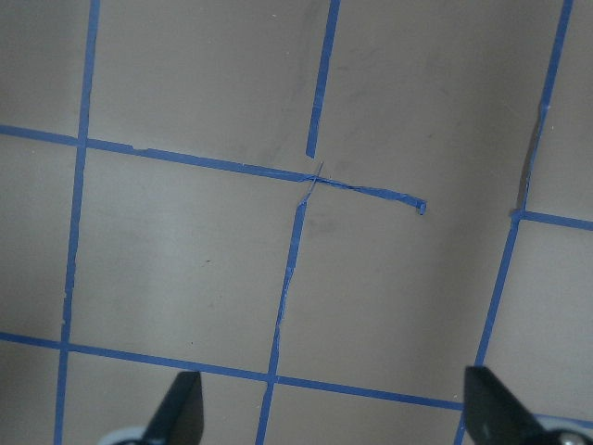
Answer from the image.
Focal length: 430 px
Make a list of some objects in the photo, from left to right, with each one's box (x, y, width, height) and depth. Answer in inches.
- blue tape: [0, 125, 78, 21], 18.1 in
- blue tape: [0, 332, 61, 18], 19.6 in
- blue tape: [277, 376, 185, 35], 20.0 in
- blue tape: [306, 0, 34, 159], 18.1 in
- blue tape: [516, 210, 77, 21], 18.7 in

